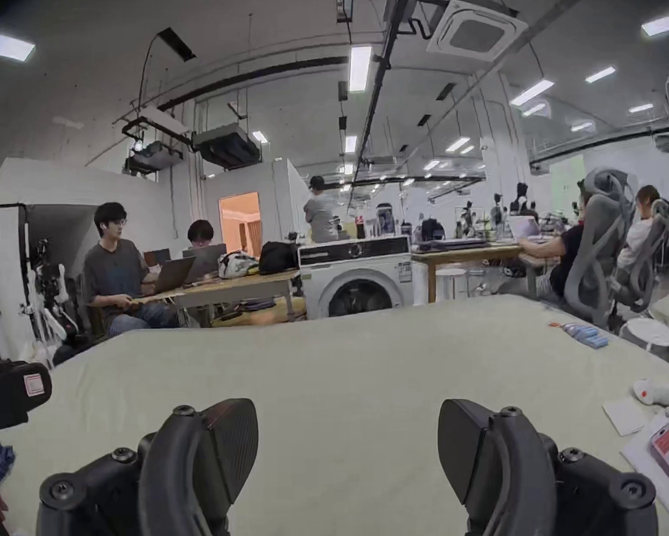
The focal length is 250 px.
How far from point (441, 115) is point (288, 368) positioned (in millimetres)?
9512

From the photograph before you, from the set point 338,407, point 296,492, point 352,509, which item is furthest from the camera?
point 338,407

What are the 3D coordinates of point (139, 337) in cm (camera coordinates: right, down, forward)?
(-98.2, 31.7, 96.4)

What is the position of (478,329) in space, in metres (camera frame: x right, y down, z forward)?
(0.426, 0.176, 0.638)

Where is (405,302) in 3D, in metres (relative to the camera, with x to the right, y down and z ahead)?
(0.385, 0.183, 1.306)

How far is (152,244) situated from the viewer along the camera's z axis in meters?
4.690

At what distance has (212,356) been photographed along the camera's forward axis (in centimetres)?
70.2

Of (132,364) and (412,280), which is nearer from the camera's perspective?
(132,364)

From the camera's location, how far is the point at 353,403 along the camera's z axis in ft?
1.347

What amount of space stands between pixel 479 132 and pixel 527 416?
7545mm

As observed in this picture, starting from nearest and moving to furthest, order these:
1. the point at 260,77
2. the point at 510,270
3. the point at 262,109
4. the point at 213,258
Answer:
the point at 213,258 < the point at 510,270 < the point at 260,77 < the point at 262,109

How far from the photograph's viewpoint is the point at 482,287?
302.0 cm

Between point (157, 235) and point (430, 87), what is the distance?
8.335m

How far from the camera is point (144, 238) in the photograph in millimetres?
4456

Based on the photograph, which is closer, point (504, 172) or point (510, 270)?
point (510, 270)

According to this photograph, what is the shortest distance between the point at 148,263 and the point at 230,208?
285.1 centimetres

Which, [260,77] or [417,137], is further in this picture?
[417,137]

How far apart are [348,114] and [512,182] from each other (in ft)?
17.875

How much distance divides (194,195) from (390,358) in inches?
255.44

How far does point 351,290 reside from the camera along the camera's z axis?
1.325m

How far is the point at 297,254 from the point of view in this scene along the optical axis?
4.271ft

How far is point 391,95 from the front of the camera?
6372mm

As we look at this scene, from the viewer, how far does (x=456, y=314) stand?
0.806 metres
